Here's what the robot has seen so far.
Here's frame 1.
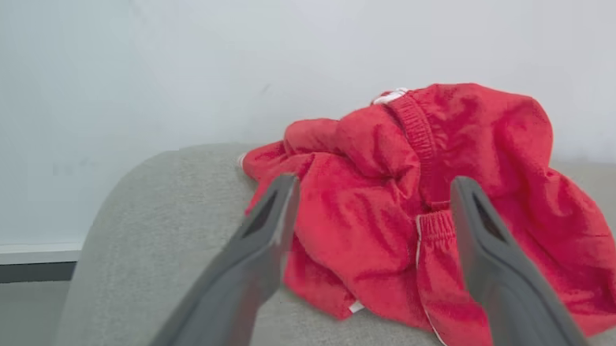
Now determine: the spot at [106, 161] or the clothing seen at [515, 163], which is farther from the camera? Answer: spot at [106, 161]
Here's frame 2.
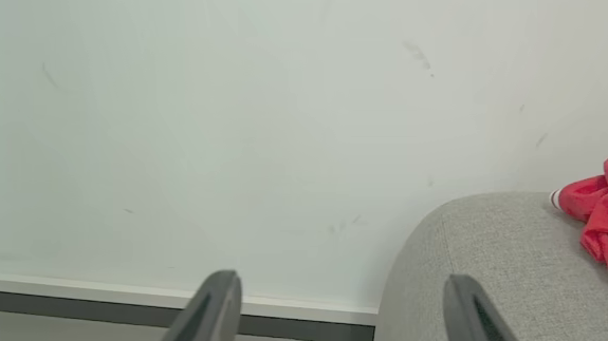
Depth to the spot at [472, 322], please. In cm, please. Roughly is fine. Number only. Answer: 9
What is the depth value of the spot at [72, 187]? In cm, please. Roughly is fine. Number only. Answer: 71
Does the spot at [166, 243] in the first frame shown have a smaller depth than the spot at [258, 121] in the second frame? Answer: Yes
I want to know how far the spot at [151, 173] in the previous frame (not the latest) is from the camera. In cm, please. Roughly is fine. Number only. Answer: 38
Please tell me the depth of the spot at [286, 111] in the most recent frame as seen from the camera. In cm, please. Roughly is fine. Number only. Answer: 63
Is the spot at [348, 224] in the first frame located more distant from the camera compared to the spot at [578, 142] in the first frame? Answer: No
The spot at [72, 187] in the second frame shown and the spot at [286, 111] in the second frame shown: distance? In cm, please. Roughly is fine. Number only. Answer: 31
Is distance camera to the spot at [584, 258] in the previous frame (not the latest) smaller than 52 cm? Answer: Yes
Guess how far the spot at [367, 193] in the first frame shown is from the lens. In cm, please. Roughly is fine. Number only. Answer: 24
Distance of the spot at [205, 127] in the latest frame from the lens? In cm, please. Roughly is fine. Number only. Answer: 65
